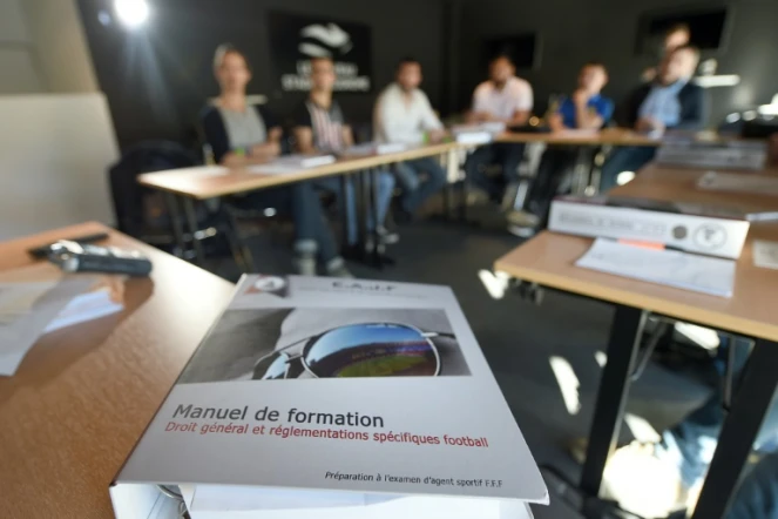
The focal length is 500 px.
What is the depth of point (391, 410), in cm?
52.0
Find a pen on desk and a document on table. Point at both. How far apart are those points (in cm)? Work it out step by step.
Pen on desk: at (650, 245), depth ~ 92.3 cm
Document on table: at (662, 267), depth ~ 84.7 cm
Offset across the image ~ 4.2 cm
Depth offset = 92.3 - 84.7 = 7.6 cm
Straight-line distance = sqrt(offset across the image**2 + depth offset**2) = sqrt(4.2**2 + 7.6**2) = 8.7 cm
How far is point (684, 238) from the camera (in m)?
0.890
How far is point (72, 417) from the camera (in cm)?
57.0
